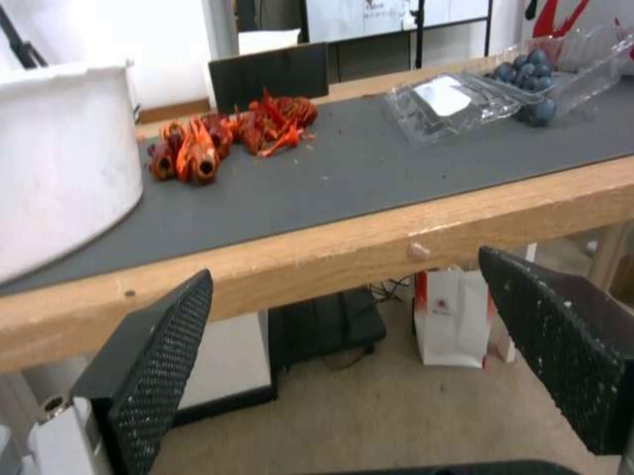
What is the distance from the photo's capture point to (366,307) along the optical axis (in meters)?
1.300

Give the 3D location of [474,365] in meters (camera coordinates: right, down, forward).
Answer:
(0.549, 0.327, 1.108)

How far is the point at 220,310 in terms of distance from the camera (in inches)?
7.10

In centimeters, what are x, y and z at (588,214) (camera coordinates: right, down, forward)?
(17.4, -1.2, 20.3)

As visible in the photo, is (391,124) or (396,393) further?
(396,393)

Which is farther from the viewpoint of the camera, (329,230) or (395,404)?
(395,404)

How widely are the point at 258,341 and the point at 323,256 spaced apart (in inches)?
35.81

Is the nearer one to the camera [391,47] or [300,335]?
[300,335]

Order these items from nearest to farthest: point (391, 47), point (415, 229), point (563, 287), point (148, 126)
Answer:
point (563, 287) → point (415, 229) → point (148, 126) → point (391, 47)

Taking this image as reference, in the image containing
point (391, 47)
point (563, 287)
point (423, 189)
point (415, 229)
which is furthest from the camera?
point (391, 47)

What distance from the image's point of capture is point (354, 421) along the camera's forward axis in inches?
40.70

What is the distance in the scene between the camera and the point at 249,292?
18.0 centimetres

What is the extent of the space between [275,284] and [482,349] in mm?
1102

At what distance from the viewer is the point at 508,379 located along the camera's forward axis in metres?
1.077

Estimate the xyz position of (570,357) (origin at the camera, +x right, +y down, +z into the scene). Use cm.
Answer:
(6.1, 2.1, 7.7)

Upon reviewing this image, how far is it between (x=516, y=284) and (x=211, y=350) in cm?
103.3

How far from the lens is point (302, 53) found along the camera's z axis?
2.049 feet

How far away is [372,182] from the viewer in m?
0.255

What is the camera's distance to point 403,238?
0.612 feet

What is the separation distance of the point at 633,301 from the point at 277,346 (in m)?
1.371

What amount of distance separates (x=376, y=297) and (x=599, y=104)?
1135 millimetres

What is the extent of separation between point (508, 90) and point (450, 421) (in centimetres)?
88.8

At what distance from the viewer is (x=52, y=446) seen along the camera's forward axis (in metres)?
0.060
